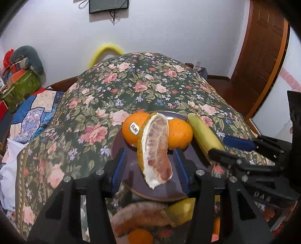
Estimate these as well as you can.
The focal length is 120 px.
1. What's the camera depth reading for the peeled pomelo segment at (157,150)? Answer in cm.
16 cm
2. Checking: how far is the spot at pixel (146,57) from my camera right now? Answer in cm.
50 cm
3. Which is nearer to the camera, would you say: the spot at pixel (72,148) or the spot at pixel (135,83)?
the spot at pixel (72,148)
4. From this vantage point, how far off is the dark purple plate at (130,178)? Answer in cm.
16 cm
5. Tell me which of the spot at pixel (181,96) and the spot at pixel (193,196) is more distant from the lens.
the spot at pixel (181,96)
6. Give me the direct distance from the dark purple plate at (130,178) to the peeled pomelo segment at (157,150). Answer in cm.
6 cm
